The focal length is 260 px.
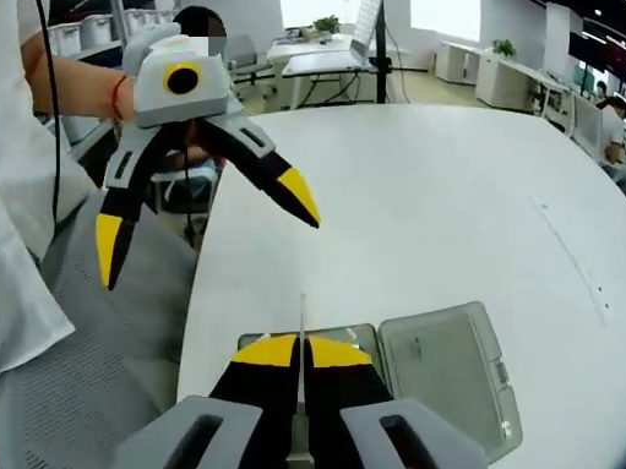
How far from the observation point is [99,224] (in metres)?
0.13

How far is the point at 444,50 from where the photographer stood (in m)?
3.14

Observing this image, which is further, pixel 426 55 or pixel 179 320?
pixel 426 55

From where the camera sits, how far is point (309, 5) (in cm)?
297.3

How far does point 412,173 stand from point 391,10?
4756 millimetres

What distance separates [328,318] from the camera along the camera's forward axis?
25.7cm

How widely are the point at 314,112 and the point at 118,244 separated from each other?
62.4 cm

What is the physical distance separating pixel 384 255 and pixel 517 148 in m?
0.53

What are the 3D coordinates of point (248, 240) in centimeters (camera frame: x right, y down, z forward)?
(-8.6, 0.9, 33.9)

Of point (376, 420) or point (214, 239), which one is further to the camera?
point (214, 239)

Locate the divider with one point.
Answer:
(300,316)

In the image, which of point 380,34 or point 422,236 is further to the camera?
point 380,34

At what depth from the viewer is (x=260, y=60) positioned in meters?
3.22

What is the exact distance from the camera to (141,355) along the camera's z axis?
0.21 metres

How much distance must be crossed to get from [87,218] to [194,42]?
20.4 centimetres

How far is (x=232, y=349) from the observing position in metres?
0.24

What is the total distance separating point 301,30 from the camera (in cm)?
240.7

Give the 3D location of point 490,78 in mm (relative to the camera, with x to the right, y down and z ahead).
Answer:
(2455, -2052, 2423)
